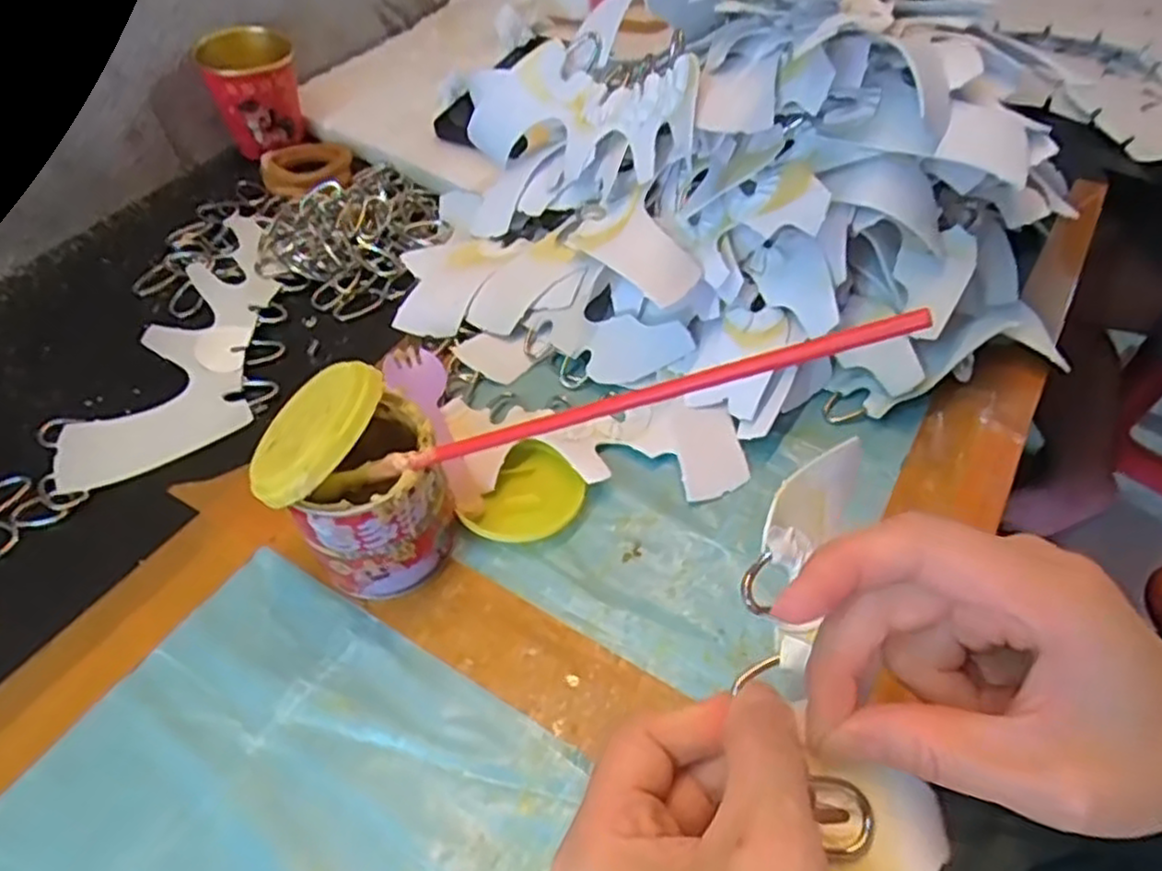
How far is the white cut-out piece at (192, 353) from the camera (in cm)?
42.7
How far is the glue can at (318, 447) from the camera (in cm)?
30.7
